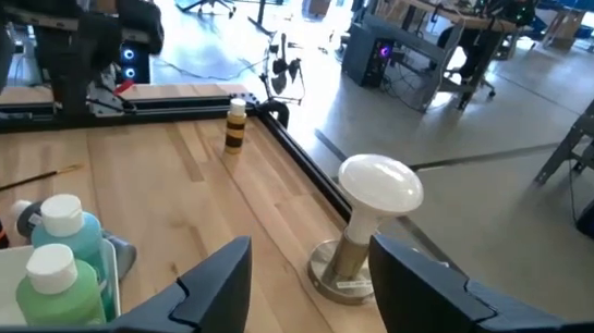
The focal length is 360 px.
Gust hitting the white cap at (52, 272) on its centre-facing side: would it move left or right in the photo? left
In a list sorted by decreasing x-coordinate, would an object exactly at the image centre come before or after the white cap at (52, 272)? before
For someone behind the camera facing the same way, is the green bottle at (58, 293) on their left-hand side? yes
